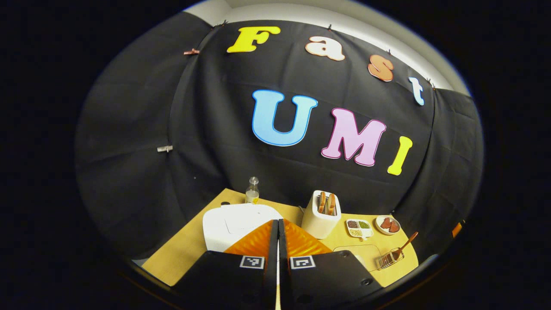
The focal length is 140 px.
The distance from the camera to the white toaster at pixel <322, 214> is 445 millimeters.
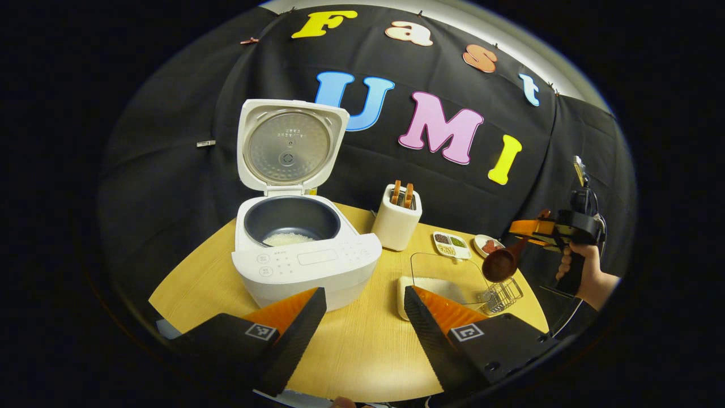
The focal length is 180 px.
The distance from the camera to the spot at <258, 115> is 270 millimeters.
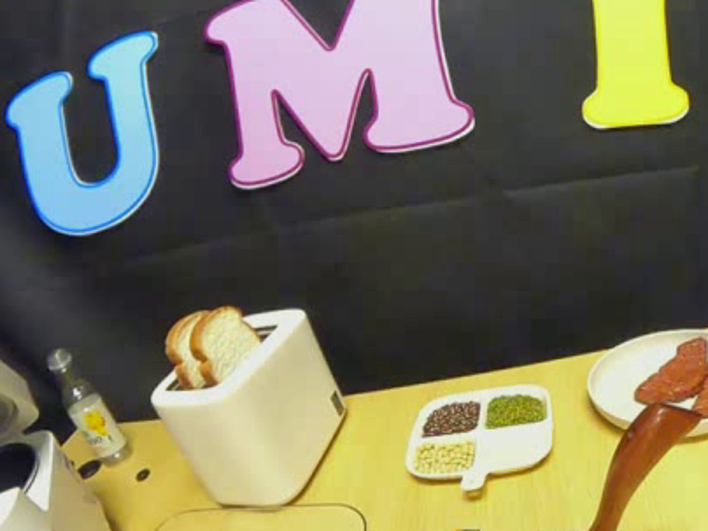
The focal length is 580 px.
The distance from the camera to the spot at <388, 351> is 835 millimeters.
